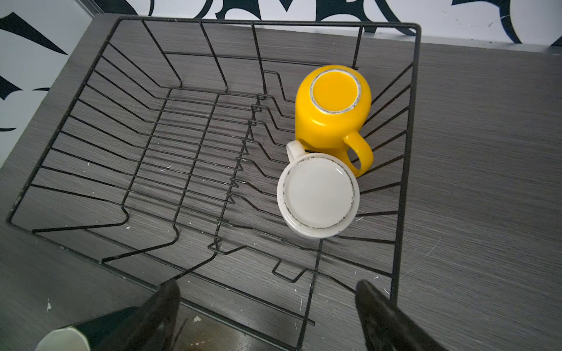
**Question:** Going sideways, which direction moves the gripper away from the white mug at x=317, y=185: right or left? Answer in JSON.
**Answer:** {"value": "left"}

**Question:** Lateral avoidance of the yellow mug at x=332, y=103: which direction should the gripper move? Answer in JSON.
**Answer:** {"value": "left"}

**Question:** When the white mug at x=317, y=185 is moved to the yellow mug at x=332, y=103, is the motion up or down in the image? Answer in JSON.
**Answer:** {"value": "up"}

